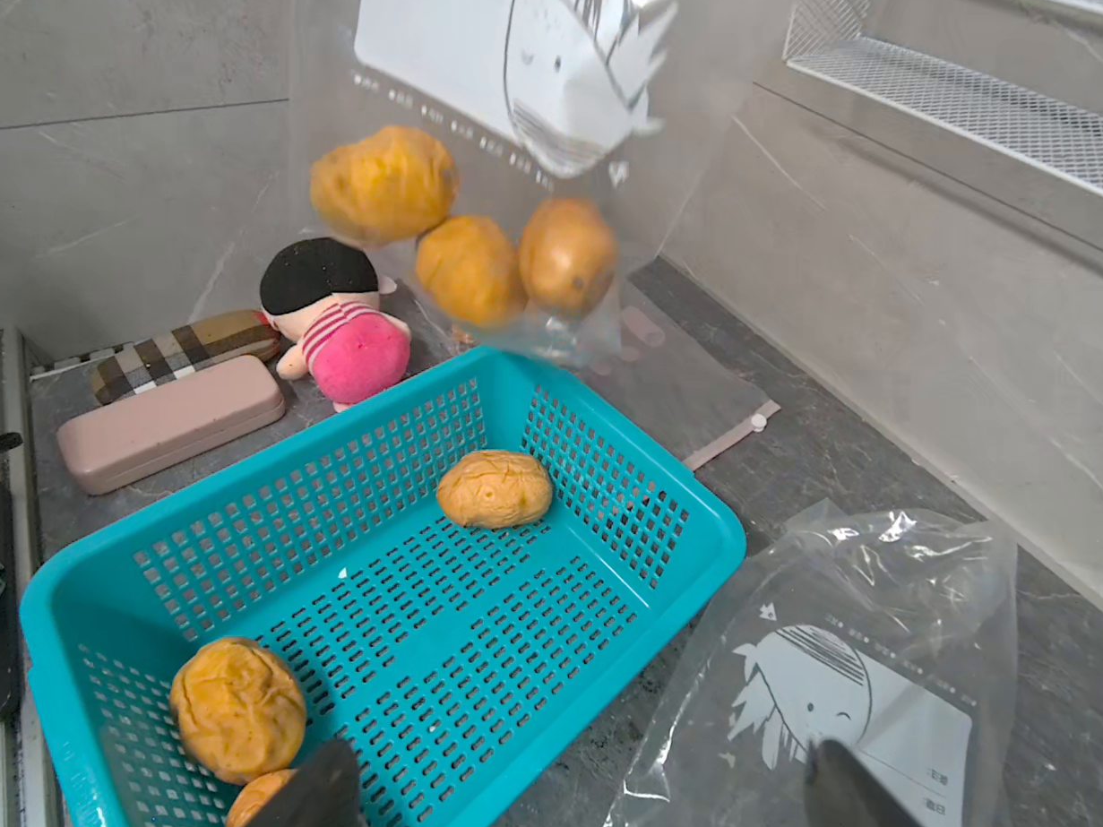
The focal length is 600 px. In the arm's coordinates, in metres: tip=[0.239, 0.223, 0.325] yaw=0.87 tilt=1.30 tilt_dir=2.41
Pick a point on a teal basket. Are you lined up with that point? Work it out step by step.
Teal basket: pixel (433, 628)
Spot straight below the gripper: below the picture
Offset right in the picture ≈ -0.081 m
Offset up in the picture ≈ 0.191 m
Picture right, in the arm's axes = (cos(yaw), sin(yaw)) = (cos(0.87), sin(0.87)) = (0.645, 0.764)
Picture up, in the arm's axes = (-sin(yaw), cos(yaw)) = (-0.764, 0.645)
Move = offset right * picture right + offset up * picture up = -0.081 * (0.645, 0.764) + 0.191 * (-0.764, 0.645) = (-0.198, 0.061) m
New position = tip + move = (0.239, 0.223) + (-0.198, 0.061) = (0.041, 0.284) m
Distance to move = sqrt((-0.198)^2 + 0.061^2) = 0.207 m
Lined up (within 0.02 m)? 0.207 >= 0.02, so no
